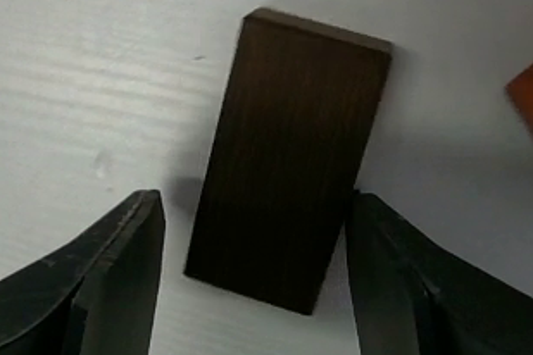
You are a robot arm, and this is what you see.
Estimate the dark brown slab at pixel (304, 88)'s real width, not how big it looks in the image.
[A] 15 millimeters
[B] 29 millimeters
B
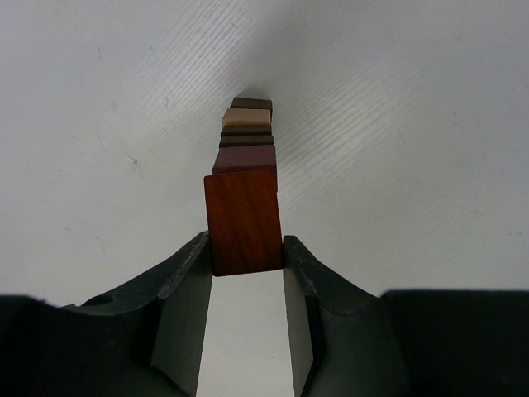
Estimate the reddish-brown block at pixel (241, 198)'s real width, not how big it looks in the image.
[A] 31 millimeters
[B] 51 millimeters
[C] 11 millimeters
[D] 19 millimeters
A
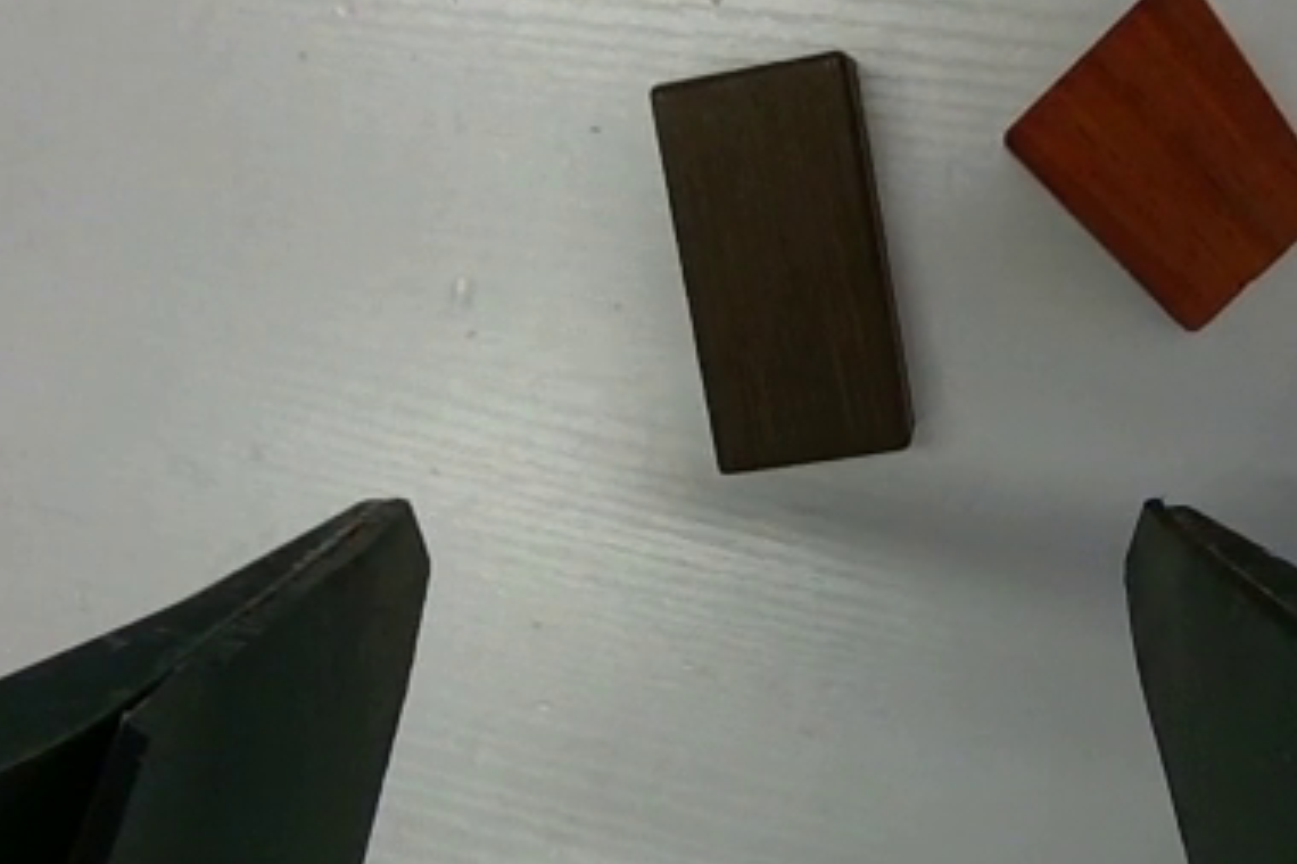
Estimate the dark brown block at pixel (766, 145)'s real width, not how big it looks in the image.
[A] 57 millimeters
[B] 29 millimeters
B
